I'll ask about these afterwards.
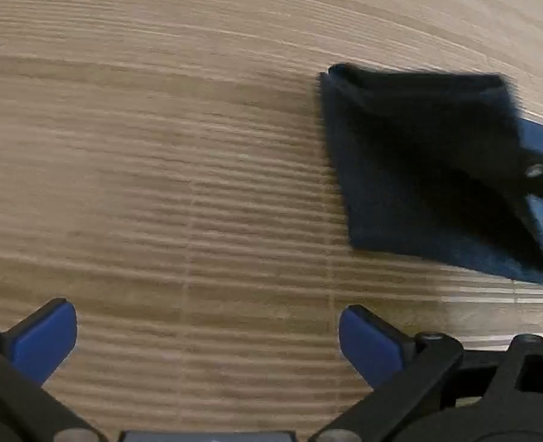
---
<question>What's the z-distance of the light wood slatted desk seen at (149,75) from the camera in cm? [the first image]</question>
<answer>22.6cm</answer>
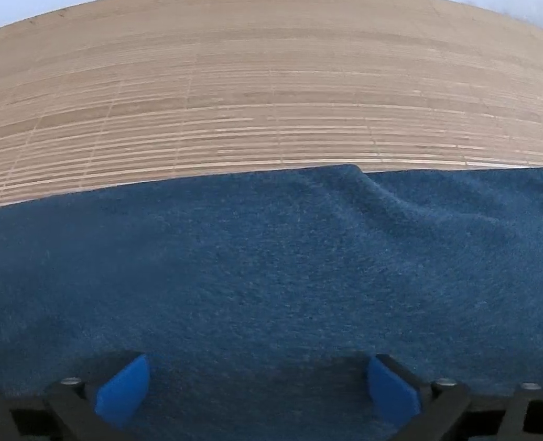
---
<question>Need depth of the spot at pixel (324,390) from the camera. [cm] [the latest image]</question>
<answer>14.8cm</answer>
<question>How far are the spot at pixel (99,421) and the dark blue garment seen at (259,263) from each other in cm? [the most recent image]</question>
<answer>12.4cm</answer>
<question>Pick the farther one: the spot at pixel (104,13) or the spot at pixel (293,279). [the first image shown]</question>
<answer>the spot at pixel (104,13)</answer>
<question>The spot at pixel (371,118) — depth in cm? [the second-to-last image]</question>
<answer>24.9cm</answer>
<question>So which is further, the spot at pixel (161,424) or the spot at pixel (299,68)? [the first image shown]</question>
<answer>the spot at pixel (299,68)</answer>
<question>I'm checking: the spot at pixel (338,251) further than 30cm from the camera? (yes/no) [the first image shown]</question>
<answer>no</answer>
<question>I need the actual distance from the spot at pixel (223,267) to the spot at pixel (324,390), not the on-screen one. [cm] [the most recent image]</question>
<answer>7.5cm</answer>
